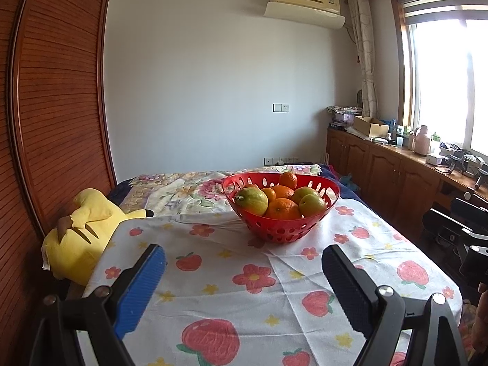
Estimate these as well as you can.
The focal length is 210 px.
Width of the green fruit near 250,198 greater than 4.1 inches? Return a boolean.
false
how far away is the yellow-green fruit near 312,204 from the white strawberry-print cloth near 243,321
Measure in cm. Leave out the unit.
23.0
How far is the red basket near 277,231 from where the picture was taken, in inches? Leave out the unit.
14.4
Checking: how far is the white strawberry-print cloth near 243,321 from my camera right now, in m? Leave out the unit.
0.250
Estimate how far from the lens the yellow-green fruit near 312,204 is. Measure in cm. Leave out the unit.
36.8
